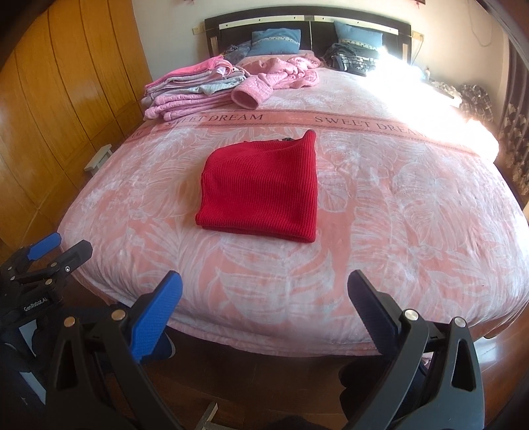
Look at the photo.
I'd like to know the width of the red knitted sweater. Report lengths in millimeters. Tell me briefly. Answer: Edge to edge, the red knitted sweater spans 220 millimeters.
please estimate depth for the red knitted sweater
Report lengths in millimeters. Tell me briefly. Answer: The red knitted sweater is at a depth of 367 millimeters.
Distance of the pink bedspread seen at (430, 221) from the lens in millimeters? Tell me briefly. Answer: From the viewpoint of this photo, the pink bedspread seen at (430, 221) is 313 millimeters away.
